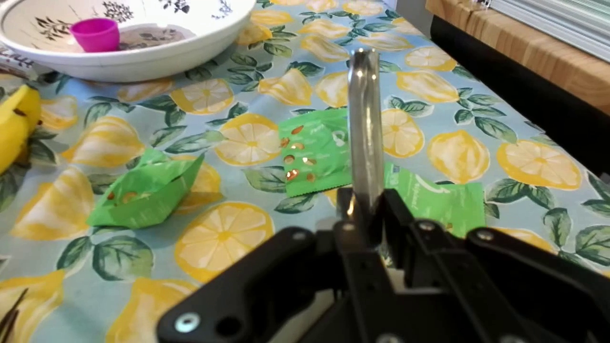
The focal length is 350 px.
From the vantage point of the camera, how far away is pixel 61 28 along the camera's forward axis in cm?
50.5

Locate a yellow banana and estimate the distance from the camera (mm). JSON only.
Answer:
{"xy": [15, 128], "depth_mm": 306}

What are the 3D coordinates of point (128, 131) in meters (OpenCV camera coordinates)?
(-0.184, -0.041, 0.361)

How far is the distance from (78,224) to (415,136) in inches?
13.18

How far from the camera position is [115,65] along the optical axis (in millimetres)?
376

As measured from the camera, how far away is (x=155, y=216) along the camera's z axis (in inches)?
10.97

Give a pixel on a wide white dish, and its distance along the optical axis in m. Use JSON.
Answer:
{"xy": [143, 67], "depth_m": 0.393}

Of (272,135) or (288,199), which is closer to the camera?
(288,199)

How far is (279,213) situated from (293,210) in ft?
0.039

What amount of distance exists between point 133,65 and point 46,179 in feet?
0.483

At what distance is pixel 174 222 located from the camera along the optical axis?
29.6 cm

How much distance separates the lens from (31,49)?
0.366 metres

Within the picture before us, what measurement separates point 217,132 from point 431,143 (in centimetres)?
23.1

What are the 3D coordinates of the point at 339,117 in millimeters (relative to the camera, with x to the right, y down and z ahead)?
(34, -56, 360)

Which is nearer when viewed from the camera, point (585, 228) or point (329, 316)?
point (329, 316)

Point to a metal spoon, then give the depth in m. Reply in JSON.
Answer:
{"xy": [365, 119], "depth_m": 0.162}

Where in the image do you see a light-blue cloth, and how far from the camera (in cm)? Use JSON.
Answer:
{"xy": [228, 233], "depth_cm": 29.0}

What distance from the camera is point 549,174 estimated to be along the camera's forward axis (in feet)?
1.129

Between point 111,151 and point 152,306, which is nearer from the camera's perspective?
point 152,306

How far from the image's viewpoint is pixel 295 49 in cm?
53.4

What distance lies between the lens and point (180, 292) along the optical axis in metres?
0.252
